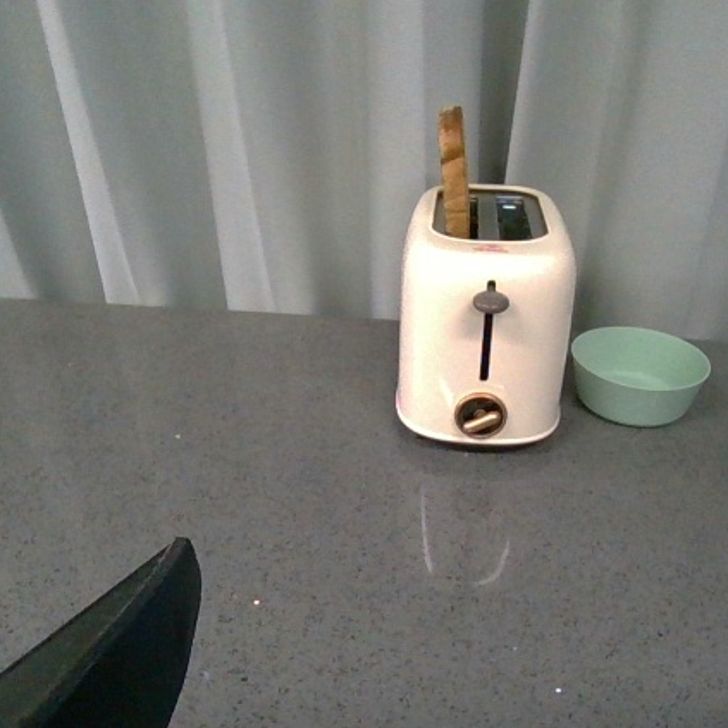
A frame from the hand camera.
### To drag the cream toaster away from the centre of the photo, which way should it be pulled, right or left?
Right

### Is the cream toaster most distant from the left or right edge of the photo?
Left

